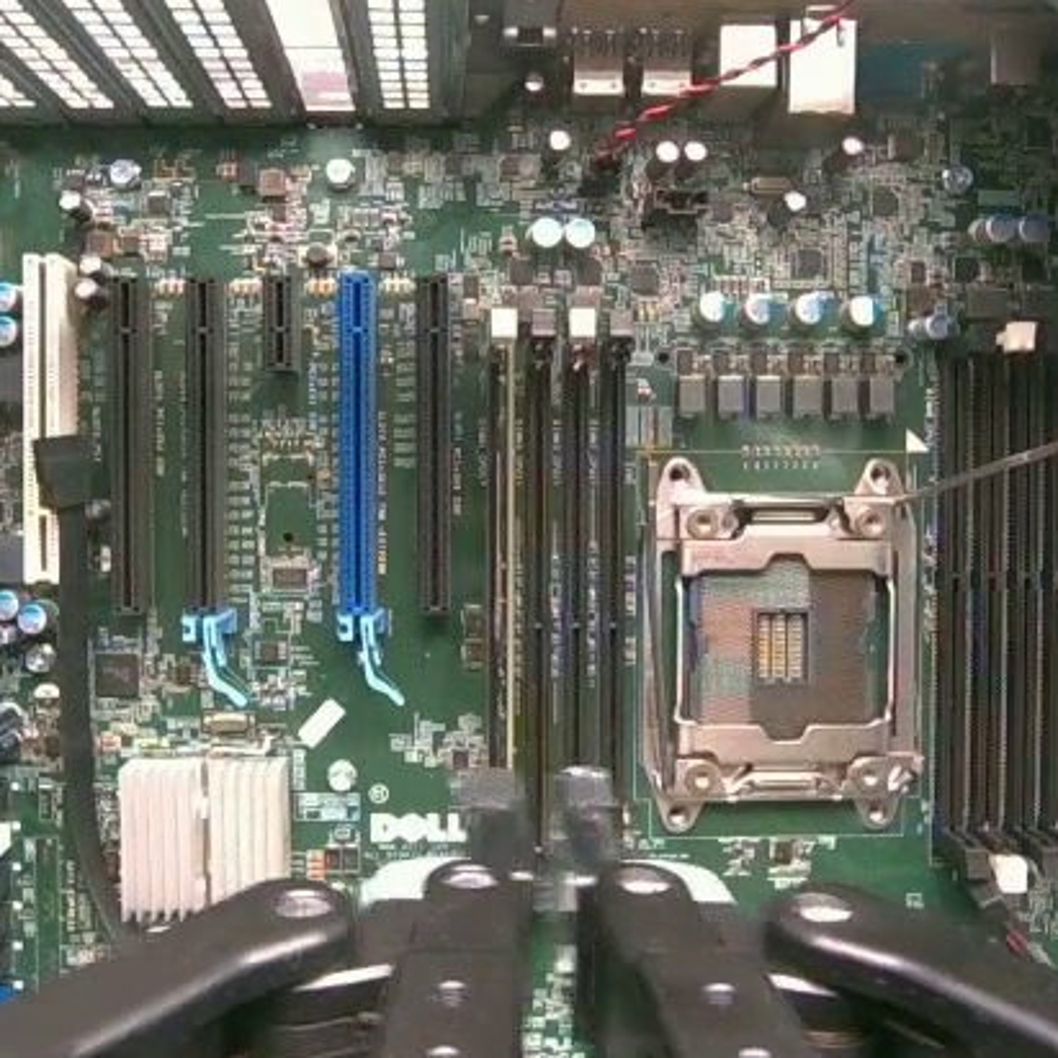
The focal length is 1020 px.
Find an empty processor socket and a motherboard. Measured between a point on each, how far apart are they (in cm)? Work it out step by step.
Empty processor socket: at (776, 637), depth ≈ 27.8 cm
Motherboard: at (292, 369), depth ≈ 26.8 cm
Offset in the image plane ≈ 15.0 cm
Depth offset = 27.8 - 26.8 = 1.0 cm
Distance = √(offset in the image plane² + depth offset²) = √(15.0² + 1.0²) = 15.0 cm
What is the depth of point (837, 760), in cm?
27.6
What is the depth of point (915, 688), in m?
0.281
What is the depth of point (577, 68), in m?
0.262
